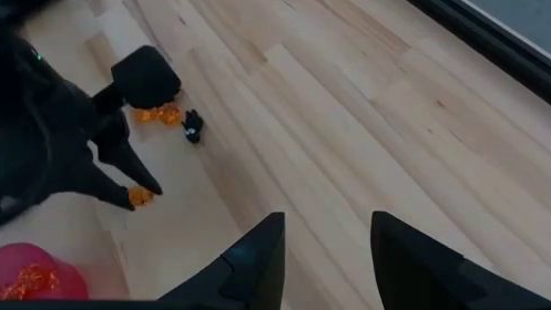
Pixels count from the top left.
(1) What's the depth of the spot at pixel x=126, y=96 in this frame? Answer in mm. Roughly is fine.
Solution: 267 mm
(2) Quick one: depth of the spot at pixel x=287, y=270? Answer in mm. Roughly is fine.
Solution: 292 mm
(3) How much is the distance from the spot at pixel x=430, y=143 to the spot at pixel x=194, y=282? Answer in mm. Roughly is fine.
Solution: 289 mm
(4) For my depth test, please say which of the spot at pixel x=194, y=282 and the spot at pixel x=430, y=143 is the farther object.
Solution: the spot at pixel x=430, y=143
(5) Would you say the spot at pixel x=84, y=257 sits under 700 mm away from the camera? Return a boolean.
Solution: true
